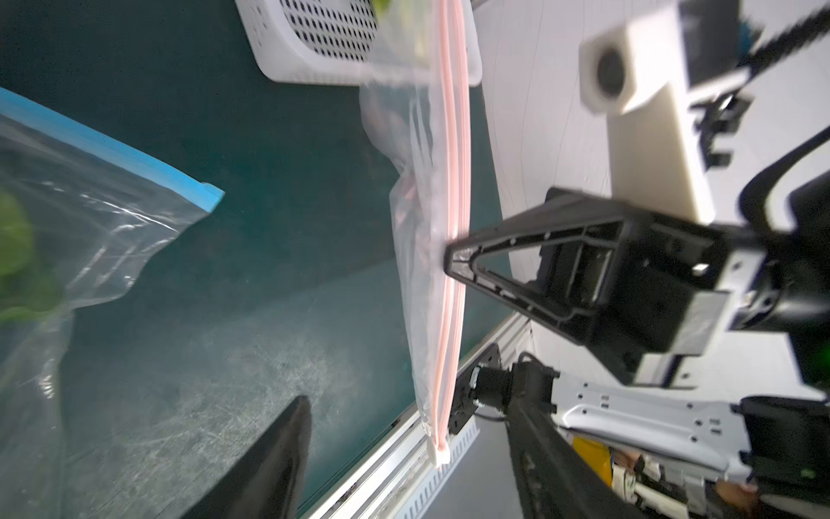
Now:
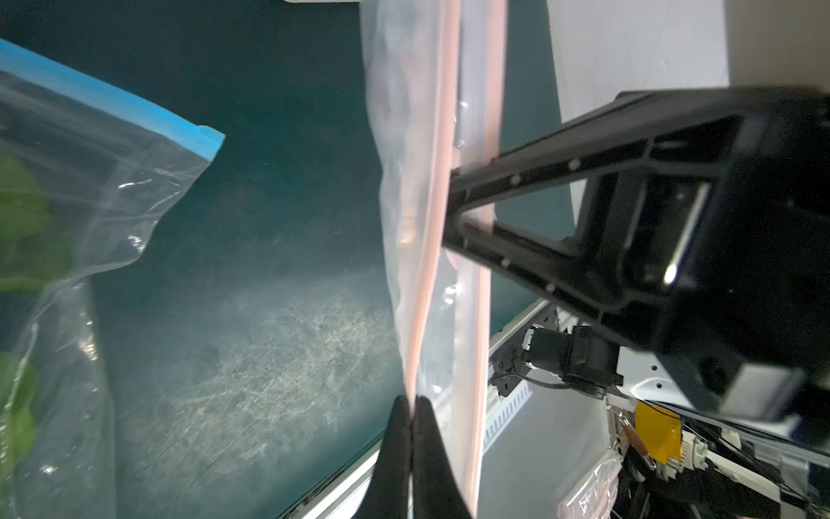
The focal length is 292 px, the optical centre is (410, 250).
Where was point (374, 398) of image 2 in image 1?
[331, 438]
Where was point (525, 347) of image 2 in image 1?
[472, 385]
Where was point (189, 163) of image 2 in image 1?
[189, 212]
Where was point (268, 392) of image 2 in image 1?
[225, 433]
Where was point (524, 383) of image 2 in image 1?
[473, 419]
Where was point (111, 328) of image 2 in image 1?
[71, 365]
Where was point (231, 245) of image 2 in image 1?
[203, 284]
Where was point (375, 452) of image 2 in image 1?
[329, 496]
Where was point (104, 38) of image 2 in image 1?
[108, 98]
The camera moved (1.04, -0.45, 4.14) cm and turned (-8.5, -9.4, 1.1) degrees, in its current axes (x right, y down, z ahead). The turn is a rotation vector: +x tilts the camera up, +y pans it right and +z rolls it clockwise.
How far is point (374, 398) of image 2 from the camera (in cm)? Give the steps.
In image 1: (331, 438)
Lens distortion: small, but non-square pixels can throw off triangulation
Depth by eye ≈ 31.9 cm
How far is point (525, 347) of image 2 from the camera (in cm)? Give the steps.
In image 1: (472, 385)
Lens distortion: small, but non-square pixels can throw off triangulation
Depth by eye ≈ 48.4 cm
